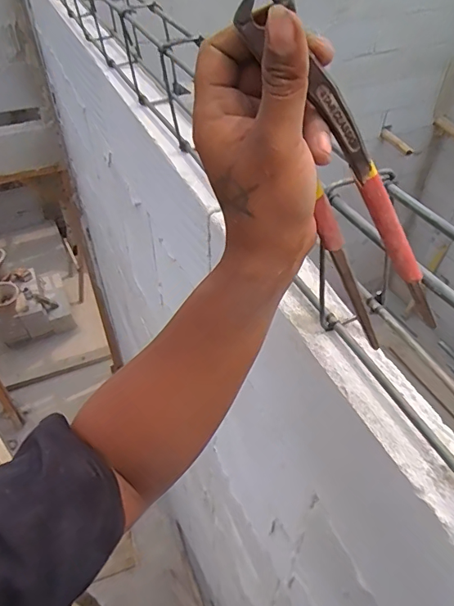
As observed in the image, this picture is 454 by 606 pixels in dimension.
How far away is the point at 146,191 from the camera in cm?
126.6

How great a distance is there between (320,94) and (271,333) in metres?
0.77

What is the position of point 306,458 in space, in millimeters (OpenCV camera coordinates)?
(158, 306, 911)

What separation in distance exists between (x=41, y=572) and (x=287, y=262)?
19.5cm

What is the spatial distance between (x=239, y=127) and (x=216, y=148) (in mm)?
16

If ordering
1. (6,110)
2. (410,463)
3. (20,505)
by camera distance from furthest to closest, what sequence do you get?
1. (6,110)
2. (410,463)
3. (20,505)

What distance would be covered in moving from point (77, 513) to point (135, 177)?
42.78 inches

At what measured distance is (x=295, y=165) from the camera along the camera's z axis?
0.709ft

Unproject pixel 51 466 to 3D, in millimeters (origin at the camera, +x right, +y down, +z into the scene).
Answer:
(-97, 90, 259)

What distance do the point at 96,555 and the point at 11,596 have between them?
0.228 feet

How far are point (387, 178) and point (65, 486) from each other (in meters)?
0.31

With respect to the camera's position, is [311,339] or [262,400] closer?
[311,339]

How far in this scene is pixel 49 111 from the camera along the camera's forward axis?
7.800ft

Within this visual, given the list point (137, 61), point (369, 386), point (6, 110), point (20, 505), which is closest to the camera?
point (20, 505)

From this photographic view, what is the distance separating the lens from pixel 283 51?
19.4 centimetres

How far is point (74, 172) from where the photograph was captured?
2671 mm

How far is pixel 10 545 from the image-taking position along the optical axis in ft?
0.72

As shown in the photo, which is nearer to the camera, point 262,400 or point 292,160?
point 292,160

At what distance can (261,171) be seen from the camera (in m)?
0.22

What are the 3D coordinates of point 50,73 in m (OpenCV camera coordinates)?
(-0.709, -0.922, 1.831)

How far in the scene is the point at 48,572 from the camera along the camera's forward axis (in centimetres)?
22.8

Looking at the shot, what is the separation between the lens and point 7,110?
2.53 meters

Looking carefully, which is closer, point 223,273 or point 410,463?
point 223,273
